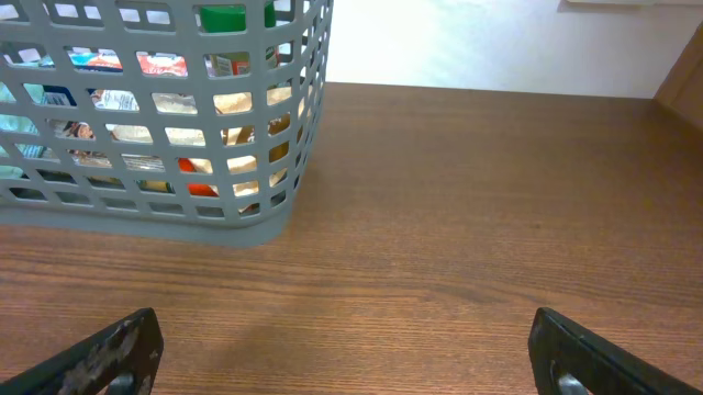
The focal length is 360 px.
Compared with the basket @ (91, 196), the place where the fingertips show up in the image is lower.
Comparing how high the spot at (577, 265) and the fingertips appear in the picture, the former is higher.
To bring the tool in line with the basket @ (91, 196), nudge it left.
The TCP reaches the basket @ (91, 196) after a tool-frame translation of 19.7 cm left, 4.1 cm down and 17.2 cm forward.
